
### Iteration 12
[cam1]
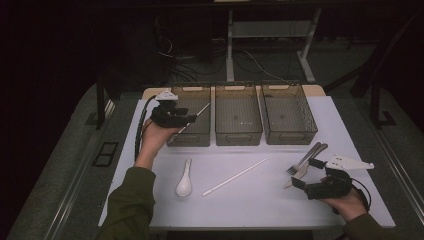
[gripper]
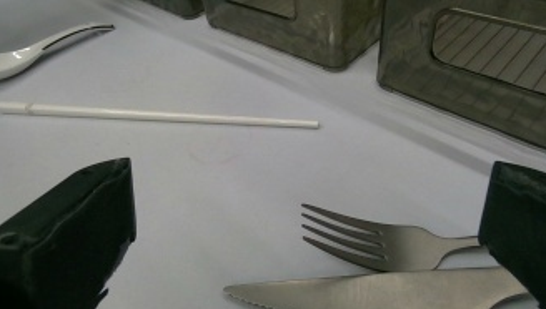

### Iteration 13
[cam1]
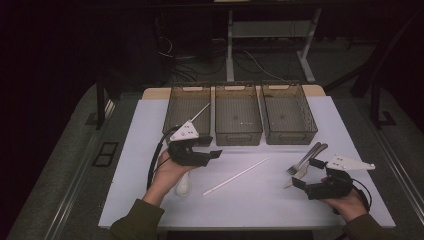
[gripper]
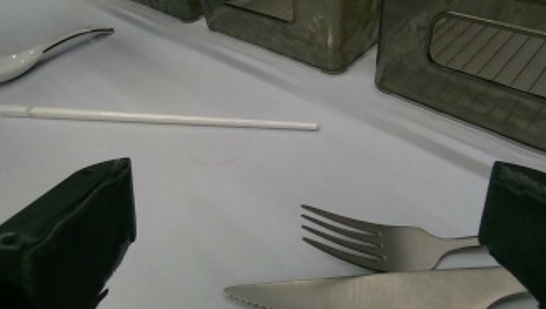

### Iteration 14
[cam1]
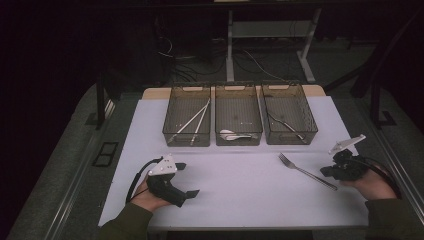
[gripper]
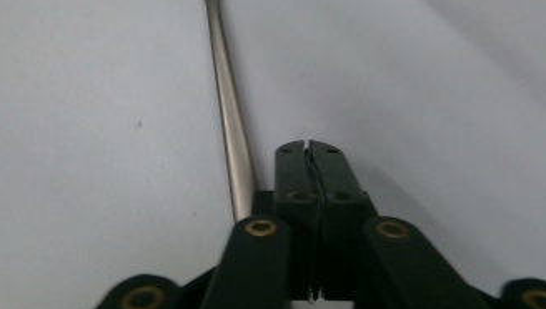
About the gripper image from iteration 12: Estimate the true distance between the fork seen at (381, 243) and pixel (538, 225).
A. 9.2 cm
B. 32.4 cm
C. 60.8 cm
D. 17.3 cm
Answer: A. 9.2 cm
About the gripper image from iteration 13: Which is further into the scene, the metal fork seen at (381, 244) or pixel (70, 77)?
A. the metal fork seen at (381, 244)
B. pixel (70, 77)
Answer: B. pixel (70, 77)
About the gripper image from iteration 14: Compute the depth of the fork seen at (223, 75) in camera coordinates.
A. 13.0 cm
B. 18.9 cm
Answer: A. 13.0 cm
